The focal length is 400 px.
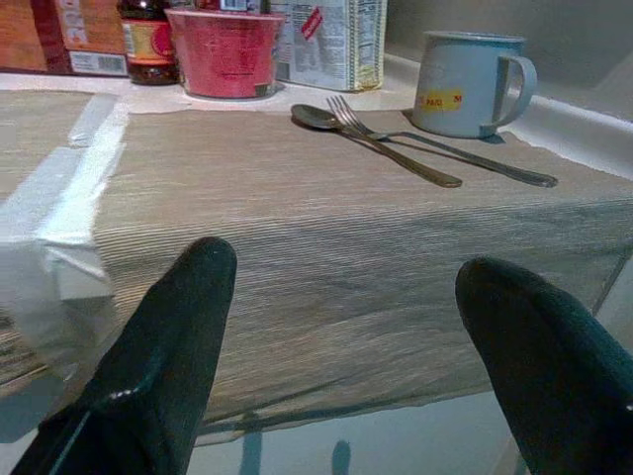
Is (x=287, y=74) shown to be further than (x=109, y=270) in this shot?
Yes

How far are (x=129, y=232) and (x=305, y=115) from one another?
21.8cm

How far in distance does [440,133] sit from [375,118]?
0.229 feet

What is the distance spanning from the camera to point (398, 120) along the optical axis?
38.8 centimetres

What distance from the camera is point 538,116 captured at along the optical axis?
1.152ft

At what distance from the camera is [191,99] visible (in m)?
0.435

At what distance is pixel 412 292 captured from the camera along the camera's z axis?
9.78 inches

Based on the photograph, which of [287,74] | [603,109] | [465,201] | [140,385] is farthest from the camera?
[287,74]

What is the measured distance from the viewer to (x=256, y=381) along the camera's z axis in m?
0.250

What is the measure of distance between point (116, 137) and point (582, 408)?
0.319 metres

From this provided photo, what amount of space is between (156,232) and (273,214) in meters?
0.056

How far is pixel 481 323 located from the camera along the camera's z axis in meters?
0.091

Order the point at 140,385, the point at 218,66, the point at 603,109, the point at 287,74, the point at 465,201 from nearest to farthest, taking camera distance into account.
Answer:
the point at 140,385 < the point at 465,201 < the point at 603,109 < the point at 218,66 < the point at 287,74

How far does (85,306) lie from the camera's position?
189mm

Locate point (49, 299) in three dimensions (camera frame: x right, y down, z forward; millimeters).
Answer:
(-123, 27, 182)

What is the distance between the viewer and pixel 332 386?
0.280m

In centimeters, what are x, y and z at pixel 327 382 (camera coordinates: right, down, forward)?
(0.5, 9.8, 27.4)

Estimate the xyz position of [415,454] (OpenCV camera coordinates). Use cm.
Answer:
(9.5, 21.4, 39.9)

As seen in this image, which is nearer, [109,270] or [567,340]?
[567,340]

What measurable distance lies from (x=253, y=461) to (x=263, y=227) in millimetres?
239

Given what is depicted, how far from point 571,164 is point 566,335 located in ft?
0.945

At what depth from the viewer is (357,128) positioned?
0.337 meters

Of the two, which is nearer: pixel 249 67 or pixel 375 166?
pixel 375 166
